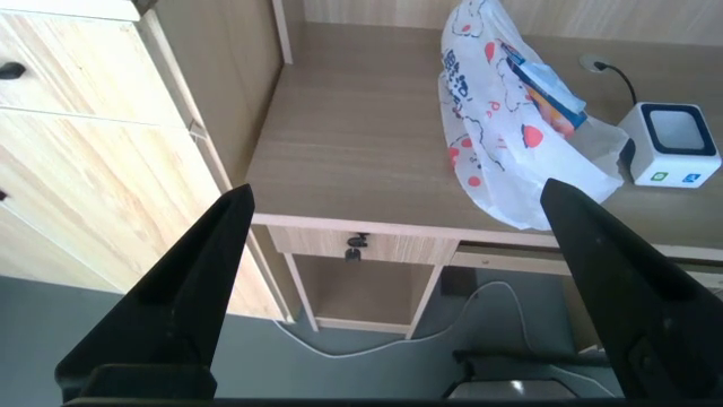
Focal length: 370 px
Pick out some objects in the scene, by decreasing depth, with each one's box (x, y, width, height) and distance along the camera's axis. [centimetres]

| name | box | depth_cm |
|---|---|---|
| wooden drawer cabinet | [269, 226, 189, 39] | 57.0 |
| white cube device | [618, 103, 103, 85] | 51.6 |
| white plastic bag | [439, 0, 188, 230] | 48.4 |
| wooden drawer cabinet | [0, 12, 185, 115] | 37.8 |

